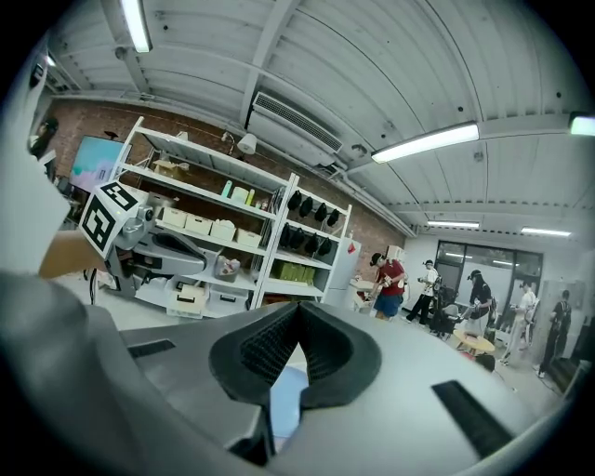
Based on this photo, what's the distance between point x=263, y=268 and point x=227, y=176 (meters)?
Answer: 1.451
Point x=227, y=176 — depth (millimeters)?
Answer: 1913
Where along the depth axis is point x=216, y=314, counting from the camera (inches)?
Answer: 53.3
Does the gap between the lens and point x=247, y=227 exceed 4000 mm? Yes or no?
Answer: No
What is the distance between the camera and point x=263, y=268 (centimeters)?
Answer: 158.1
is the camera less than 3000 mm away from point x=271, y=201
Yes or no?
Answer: Yes
